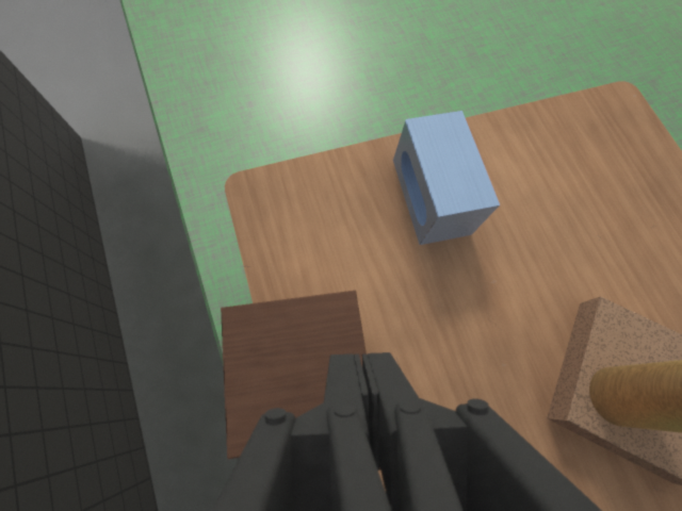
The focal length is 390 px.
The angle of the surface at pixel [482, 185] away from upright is 90°.
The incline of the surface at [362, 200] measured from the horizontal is 0°.
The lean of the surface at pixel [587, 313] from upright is 0°.
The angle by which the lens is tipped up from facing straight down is 20°.
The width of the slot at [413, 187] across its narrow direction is 19mm.
